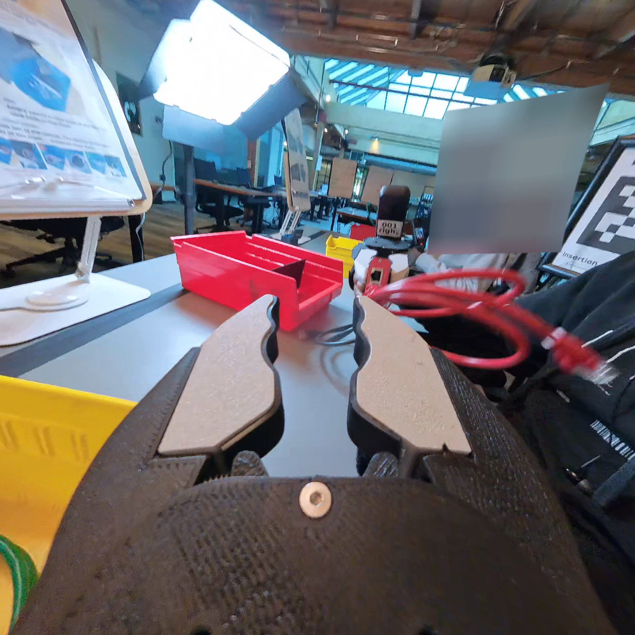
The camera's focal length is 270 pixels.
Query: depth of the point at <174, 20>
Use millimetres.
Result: The camera is 432 millimetres from the point at <174, 20>.
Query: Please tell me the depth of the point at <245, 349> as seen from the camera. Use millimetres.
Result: Around 92 millimetres.
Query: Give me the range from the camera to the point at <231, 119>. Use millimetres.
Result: Depth: 752 millimetres.
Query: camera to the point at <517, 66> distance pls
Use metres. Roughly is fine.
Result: Roughly 3.83 metres.
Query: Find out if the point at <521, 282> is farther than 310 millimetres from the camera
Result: no
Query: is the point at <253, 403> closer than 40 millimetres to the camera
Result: no
